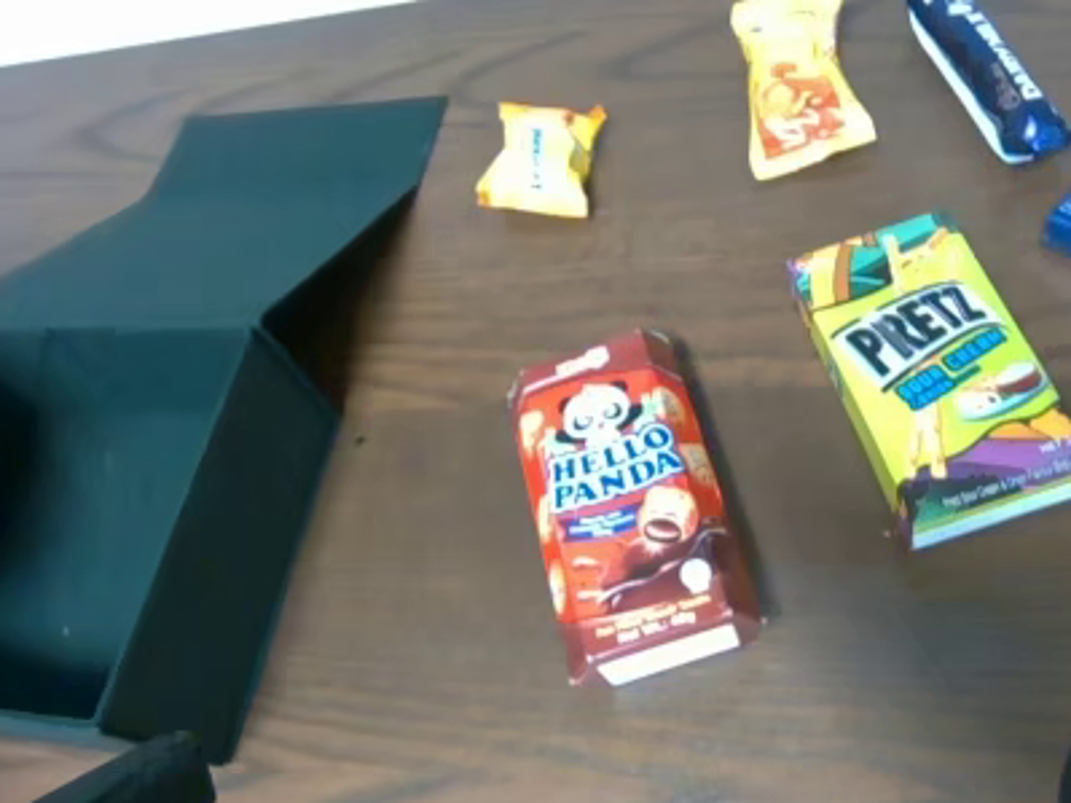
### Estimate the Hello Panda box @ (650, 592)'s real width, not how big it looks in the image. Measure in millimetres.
80 mm

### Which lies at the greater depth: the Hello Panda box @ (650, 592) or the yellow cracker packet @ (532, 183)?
The yellow cracker packet

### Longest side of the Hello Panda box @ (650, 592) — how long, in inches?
5.6 in

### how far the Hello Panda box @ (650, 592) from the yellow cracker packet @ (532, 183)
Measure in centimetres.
26.0 cm

